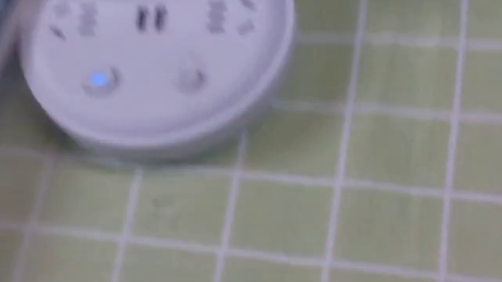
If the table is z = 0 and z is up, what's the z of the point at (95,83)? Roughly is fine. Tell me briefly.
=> Its height is 3 cm.
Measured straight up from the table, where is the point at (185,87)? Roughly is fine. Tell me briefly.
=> It's 3 cm up.
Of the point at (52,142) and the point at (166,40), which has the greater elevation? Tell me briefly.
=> It's the point at (166,40).
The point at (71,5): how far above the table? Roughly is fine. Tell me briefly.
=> Its height is 3 cm.
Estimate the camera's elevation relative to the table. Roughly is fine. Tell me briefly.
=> It's 32 cm up.
